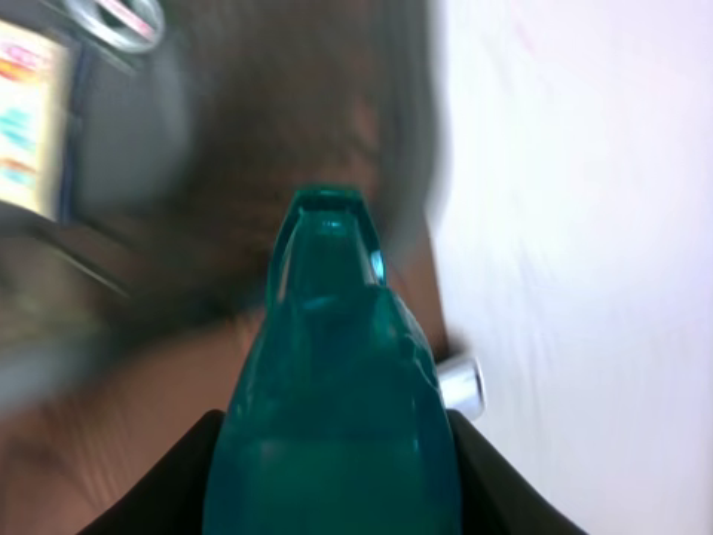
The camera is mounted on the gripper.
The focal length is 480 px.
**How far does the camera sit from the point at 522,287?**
26.3 inches

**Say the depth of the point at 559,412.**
27.6 inches

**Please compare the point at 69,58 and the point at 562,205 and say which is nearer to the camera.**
the point at 69,58

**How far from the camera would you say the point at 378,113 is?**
25.0 inches

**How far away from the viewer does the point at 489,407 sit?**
31.1 inches

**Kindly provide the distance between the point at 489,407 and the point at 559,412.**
4.7 inches

